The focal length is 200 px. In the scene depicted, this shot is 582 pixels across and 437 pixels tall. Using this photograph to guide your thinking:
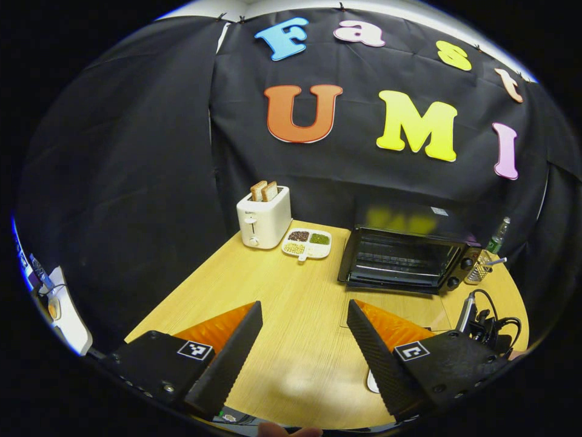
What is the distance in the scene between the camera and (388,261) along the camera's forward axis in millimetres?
486

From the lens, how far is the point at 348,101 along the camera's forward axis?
0.61m

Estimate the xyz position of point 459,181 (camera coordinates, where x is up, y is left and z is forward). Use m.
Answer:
(0.190, -0.717, 0.583)

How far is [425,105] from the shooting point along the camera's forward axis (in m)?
0.51

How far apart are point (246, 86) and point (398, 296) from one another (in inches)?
40.50

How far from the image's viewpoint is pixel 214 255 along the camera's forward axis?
1.863 feet

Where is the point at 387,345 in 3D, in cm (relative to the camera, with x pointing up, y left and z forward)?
(-7.7, -4.9, 7.3)

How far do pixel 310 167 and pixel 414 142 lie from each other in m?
0.46

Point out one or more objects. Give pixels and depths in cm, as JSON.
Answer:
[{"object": "pale wood counter", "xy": [287, 303], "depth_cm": 42.2}]

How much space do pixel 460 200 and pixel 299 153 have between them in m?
0.76

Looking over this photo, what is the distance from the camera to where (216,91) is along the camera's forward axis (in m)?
0.64

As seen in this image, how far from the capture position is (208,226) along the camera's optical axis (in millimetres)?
884

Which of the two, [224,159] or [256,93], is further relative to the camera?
[224,159]

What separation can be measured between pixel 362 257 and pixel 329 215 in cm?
36.1

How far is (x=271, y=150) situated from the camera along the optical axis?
0.76 m

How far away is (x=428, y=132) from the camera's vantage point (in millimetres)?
566

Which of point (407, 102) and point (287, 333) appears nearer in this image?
point (287, 333)

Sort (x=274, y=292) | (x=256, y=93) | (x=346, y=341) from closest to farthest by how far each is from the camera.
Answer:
(x=346, y=341), (x=274, y=292), (x=256, y=93)
